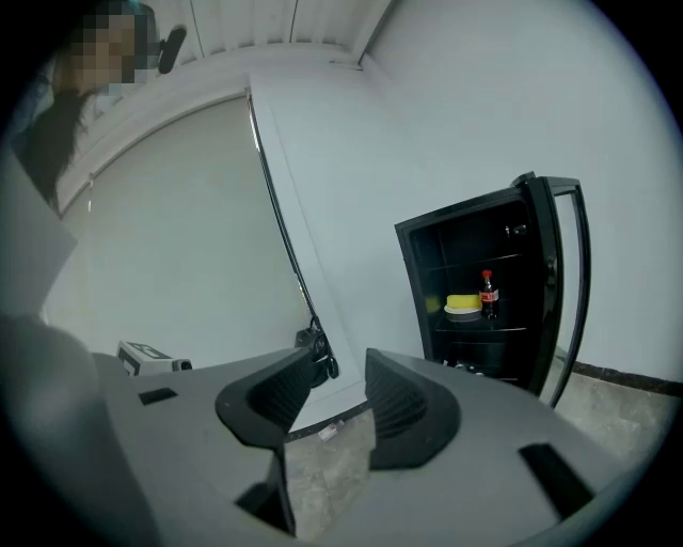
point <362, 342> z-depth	34.0in
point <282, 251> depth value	39.7in
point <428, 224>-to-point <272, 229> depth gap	23.1in
